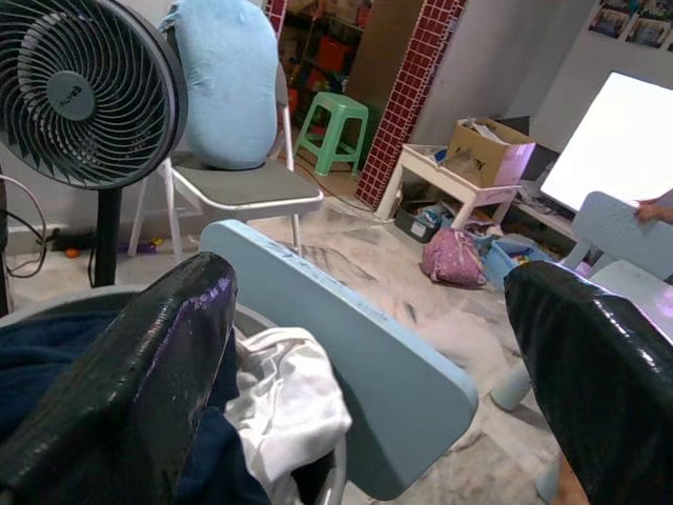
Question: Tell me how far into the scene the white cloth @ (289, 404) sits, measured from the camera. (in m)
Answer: approx. 0.385 m

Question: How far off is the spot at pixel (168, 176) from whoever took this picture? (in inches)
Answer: approx. 44.7 in

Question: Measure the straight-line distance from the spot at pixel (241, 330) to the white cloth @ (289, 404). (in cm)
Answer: approx. 13.4 cm

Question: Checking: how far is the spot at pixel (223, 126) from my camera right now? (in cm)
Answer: approx. 119.2 cm

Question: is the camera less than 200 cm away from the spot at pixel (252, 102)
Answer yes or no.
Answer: yes

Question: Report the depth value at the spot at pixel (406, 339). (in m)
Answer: approx. 0.448 m

